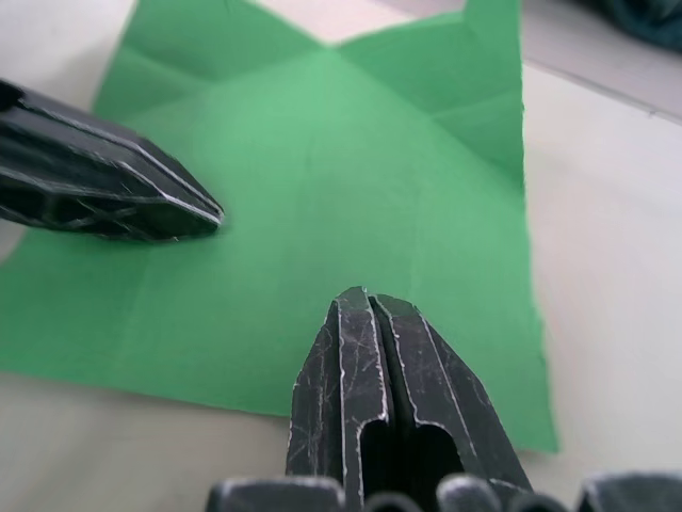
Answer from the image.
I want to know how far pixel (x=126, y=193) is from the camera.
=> 10.9 centimeters from the camera.
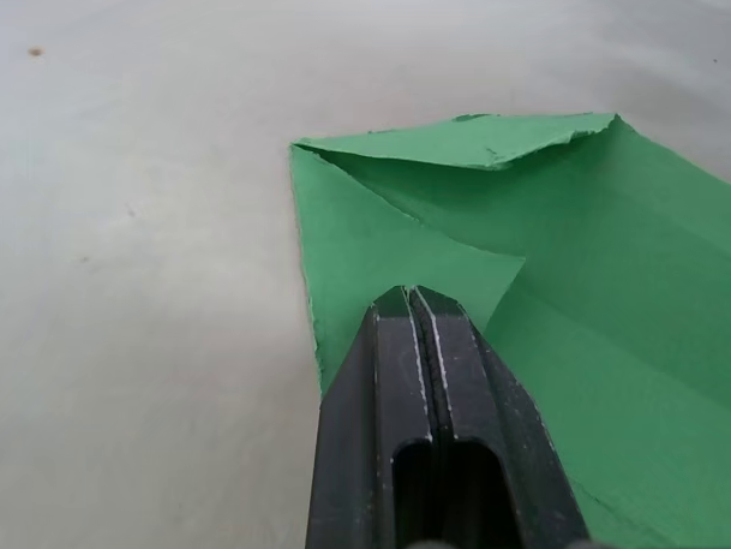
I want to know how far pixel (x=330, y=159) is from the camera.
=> 13.0 centimeters from the camera.
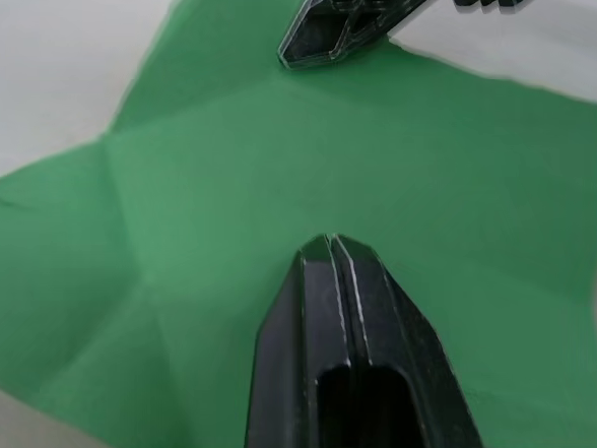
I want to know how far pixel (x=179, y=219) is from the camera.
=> 10.0 centimeters from the camera.
